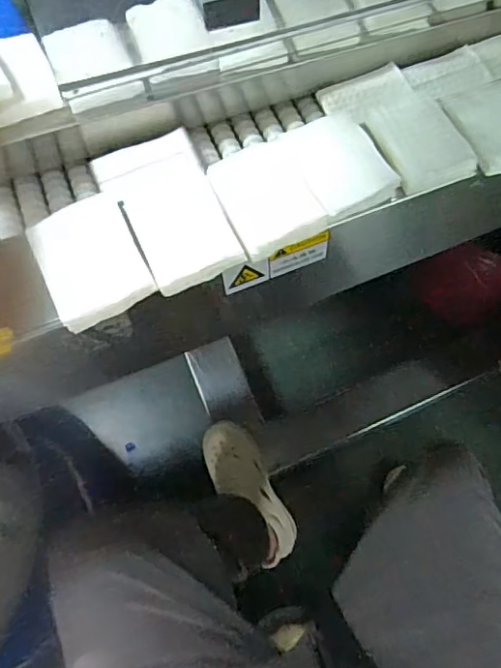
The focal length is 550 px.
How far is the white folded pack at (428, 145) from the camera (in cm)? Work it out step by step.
Edges: (399, 100), (447, 185)
Actual size ≈ 9.2 cm
Size in pixels = √((447 − 399)² + (185 − 100)²) = 98 px
Depth = focal length × actual size ÷ size in pixels = 550 × 9.2 ÷ 98 = 51.6 cm
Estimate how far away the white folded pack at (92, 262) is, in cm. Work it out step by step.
Edges: (63, 208), (114, 317)
Actual size ≈ 9.8 cm
Size in pixels = √((114 − 63)² + (317 − 208)²) = 120 px
Depth = focal length × actual size ÷ size in pixels = 550 × 9.8 ÷ 120 = 44.9 cm
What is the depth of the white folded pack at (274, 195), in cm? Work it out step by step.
Edges: (243, 149), (293, 243)
Actual size ≈ 9.4 cm
Size in pixels = √((293 − 243)² + (243 − 149)²) = 106 px
Depth = focal length × actual size ÷ size in pixels = 550 × 9.4 ÷ 106 = 48.8 cm
